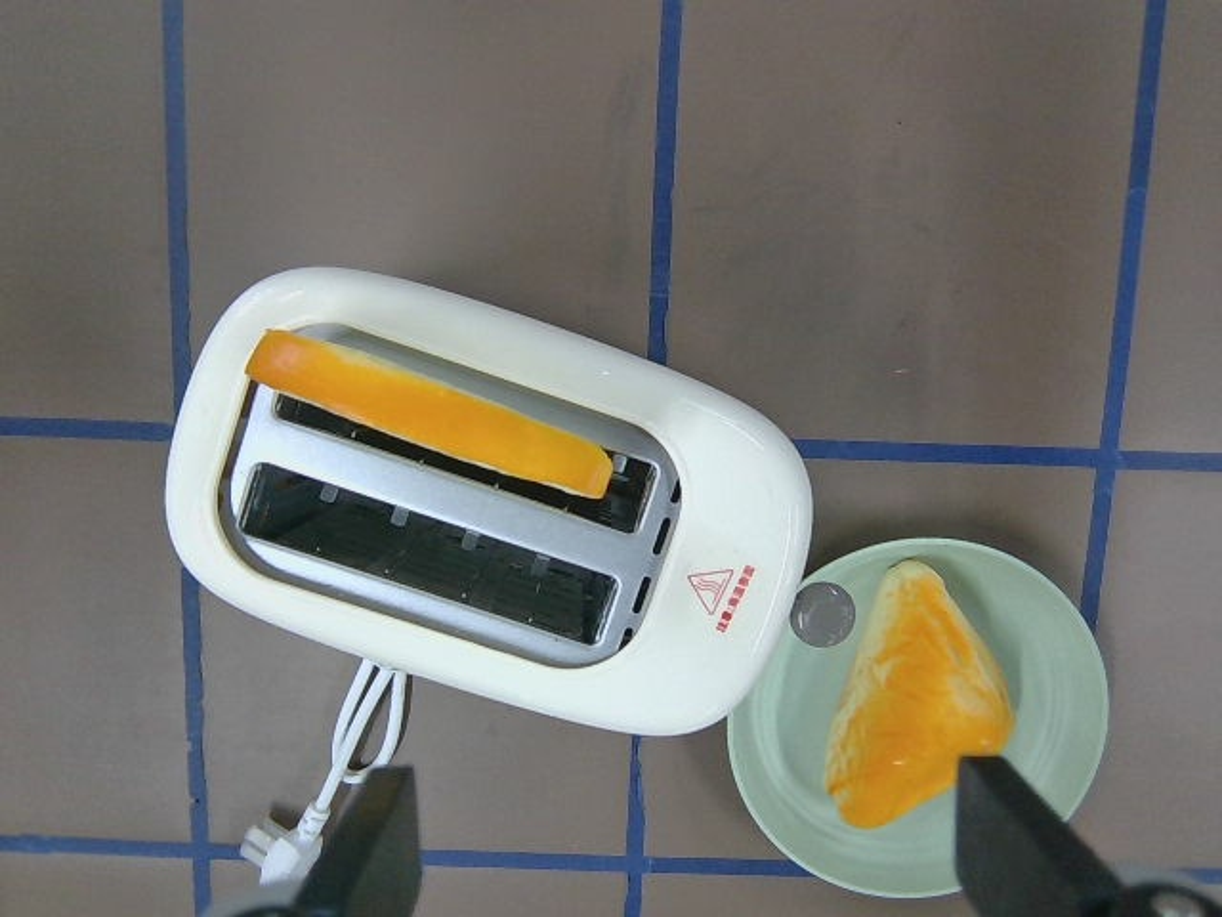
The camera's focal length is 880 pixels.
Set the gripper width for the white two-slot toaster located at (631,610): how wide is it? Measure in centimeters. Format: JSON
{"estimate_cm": 13.0}

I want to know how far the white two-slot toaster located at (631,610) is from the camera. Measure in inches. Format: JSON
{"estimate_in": 12.2}

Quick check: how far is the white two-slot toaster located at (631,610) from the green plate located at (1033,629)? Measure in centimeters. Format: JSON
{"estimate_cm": 27.2}

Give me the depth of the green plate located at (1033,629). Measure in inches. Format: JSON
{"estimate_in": 18.5}

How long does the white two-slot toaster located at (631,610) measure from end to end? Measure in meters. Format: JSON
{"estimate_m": 0.219}

